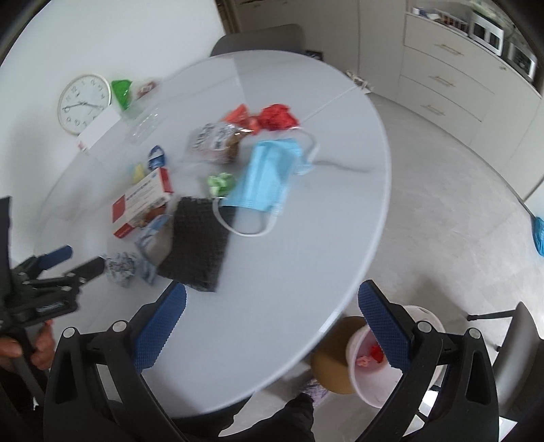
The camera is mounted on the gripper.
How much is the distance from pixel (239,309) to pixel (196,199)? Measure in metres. The distance is about 0.163 m.
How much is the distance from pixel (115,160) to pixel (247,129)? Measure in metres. The distance is about 0.402 m.
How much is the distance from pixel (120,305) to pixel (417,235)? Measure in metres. The distance is about 1.241 m.
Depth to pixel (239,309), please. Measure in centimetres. Estimated at 22.8 cm.
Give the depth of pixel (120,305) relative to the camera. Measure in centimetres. I'd say 25.1 cm.
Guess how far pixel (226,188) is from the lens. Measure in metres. The camera is 0.287 m from pixel (226,188).
